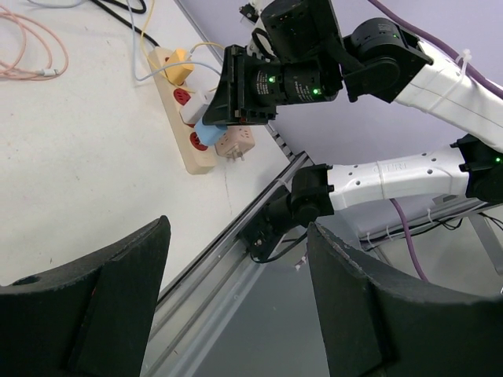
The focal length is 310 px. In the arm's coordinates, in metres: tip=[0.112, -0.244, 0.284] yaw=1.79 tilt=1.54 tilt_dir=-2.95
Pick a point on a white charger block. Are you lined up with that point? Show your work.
White charger block: at (194, 109)
Where the gripper would land if lowered straight down: (65, 325)
Gap right in the image ~ 0.062 m
Gap up in the image ~ 0.330 m
Image right, in the arm's axes = (cos(yaw), sin(yaw)) = (cos(1.79), sin(1.79)) = (-0.217, 0.976)
Image up, in the arm's axes = (-sin(yaw), cos(yaw)) = (-0.976, -0.217)
Move = gap right * image right + gap up * image up = 0.062 * (-0.217, 0.976) + 0.330 * (-0.976, -0.217) = (-0.336, -0.011) m
New position = tip + move = (0.112, -0.244) + (-0.336, -0.011) = (-0.224, -0.255) m
Length of the move = sqrt((-0.336)**2 + (-0.011)**2) = 0.336 m
Lined up (within 0.02 m)? 0.336 >= 0.02, so no
